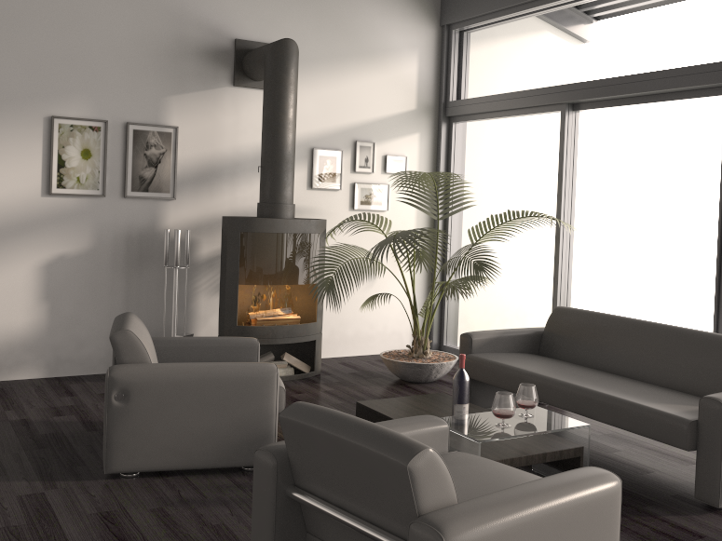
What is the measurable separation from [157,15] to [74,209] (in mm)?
1624

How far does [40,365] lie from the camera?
6.22 meters

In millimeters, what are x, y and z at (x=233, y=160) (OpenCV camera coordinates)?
(-1044, -903, 6775)

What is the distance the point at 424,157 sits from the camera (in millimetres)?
7671

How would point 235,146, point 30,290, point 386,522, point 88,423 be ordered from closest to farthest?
1. point 386,522
2. point 88,423
3. point 30,290
4. point 235,146

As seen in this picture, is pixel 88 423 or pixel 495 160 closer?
pixel 88 423

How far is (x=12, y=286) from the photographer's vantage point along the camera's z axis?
6065mm

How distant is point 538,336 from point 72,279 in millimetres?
3445

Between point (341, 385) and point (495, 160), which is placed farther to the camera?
point (495, 160)

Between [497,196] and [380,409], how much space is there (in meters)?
4.03

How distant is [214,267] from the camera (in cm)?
678

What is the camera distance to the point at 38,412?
529cm

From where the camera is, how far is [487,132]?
8002 mm

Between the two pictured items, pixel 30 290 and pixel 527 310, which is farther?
pixel 527 310

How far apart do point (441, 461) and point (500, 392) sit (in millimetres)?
1668

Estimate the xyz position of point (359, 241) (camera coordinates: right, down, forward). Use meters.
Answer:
(-0.01, -0.26, 7.41)

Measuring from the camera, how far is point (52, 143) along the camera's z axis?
6.07 metres

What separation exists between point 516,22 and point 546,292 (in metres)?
2.77

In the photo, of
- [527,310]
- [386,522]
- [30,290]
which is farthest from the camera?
[527,310]

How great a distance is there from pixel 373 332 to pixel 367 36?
267 centimetres

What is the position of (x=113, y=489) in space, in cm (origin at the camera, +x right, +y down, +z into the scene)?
(-115, 102, 397)

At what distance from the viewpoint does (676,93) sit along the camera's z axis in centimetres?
546

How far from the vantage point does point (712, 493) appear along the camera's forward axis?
3.85 metres
